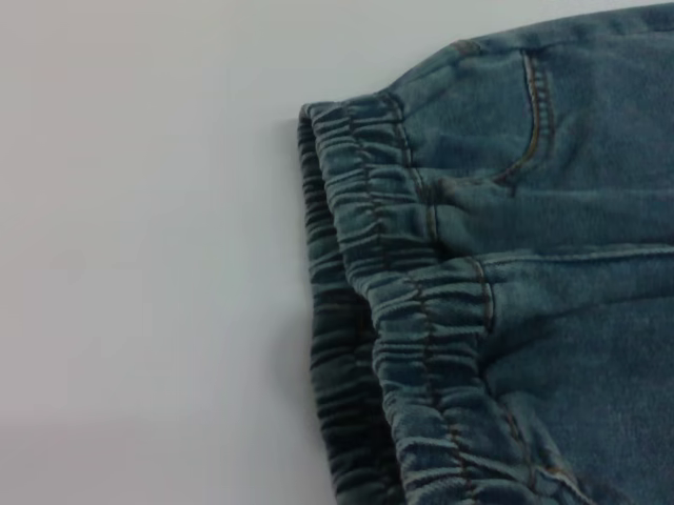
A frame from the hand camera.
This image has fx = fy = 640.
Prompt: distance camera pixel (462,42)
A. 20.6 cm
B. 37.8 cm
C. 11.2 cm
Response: B

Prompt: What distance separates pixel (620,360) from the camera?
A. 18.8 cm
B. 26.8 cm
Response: B

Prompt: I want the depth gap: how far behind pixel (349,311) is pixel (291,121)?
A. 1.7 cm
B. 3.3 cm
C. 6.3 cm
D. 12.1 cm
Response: C

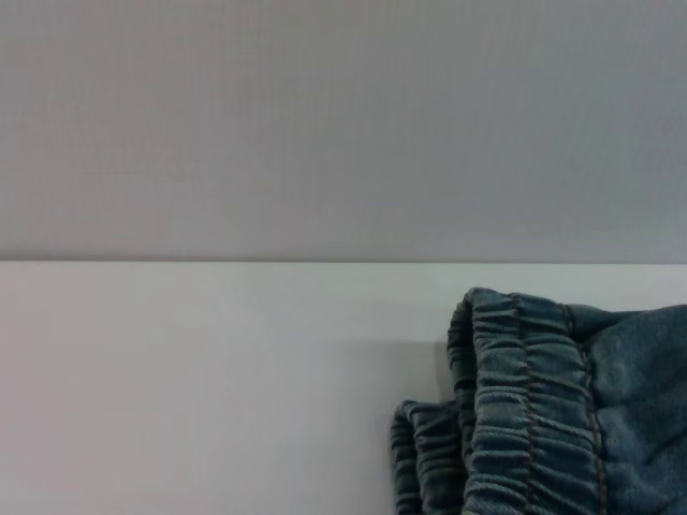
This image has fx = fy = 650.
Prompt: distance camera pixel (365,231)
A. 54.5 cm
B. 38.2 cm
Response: B

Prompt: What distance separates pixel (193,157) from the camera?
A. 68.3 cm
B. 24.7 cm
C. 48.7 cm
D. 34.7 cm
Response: D

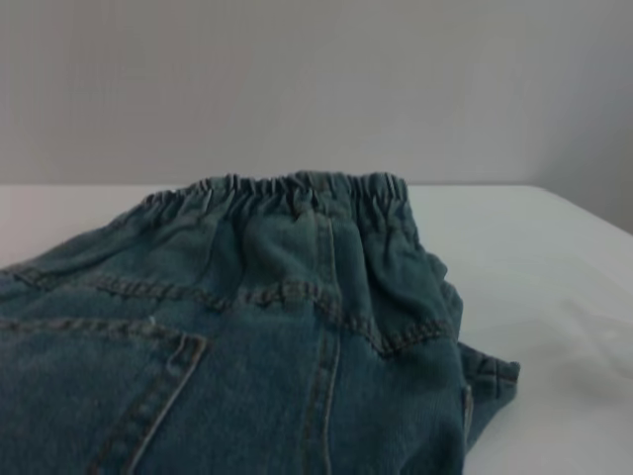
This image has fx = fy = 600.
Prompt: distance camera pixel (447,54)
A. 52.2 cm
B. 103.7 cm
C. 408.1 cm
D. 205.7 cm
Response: A

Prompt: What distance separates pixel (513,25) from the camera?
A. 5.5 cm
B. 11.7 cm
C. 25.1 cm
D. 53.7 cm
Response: D

